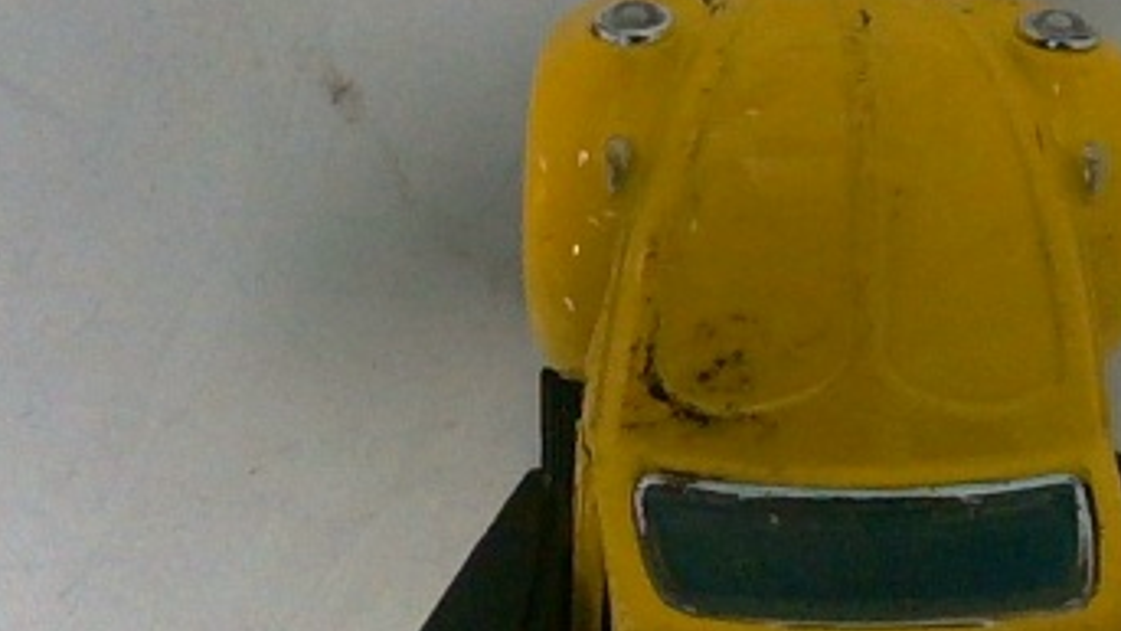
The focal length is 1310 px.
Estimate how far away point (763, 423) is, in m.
0.082
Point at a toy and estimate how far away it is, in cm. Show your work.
Pixel: (841, 358)
Edges: (573, 477), (1119, 477)
Size in pixels = 1119 − 573 = 546 px
Real size ≈ 3.5 cm
Depth = focal length × real size / size in pixels = 1310 × 3.5 / 546 = 8.4 cm
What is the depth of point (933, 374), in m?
0.082
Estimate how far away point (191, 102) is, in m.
0.105
